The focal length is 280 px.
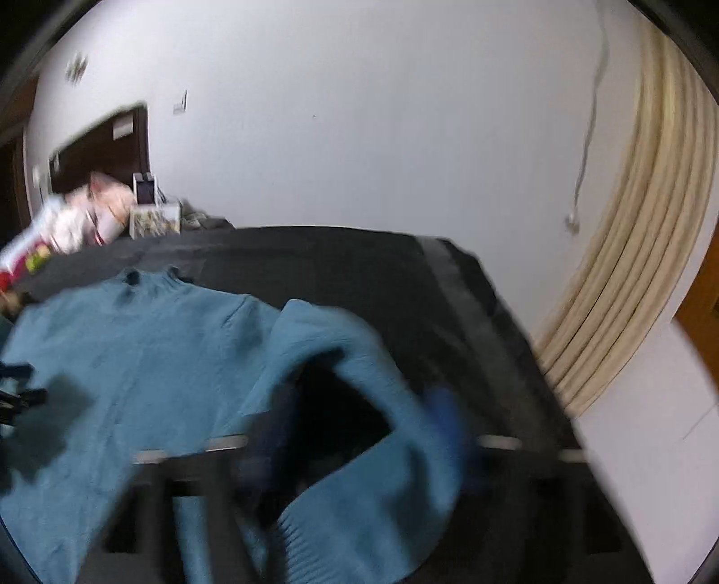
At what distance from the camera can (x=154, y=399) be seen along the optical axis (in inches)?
7.68

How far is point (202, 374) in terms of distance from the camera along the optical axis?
0.735 feet

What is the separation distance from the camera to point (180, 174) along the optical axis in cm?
94.3

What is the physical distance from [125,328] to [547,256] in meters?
1.296

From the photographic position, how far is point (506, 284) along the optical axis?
3.468ft

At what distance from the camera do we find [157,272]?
14.01 inches

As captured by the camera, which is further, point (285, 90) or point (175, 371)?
point (285, 90)

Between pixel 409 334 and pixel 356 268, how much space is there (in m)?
0.151

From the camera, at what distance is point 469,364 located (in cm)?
28.9

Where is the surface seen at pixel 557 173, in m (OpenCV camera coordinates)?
(0.717, -0.518, 0.733)

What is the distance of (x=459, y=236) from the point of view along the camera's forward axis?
966 millimetres

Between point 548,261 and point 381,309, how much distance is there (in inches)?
39.19

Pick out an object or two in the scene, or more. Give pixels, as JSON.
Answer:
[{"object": "sleeve", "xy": [360, 360]}]

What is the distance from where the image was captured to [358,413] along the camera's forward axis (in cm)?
21.9

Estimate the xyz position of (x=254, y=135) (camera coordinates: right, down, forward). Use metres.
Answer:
(-0.405, -0.671, 0.824)

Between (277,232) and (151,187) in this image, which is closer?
(277,232)

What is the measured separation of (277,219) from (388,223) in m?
0.443

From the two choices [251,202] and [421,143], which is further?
[251,202]
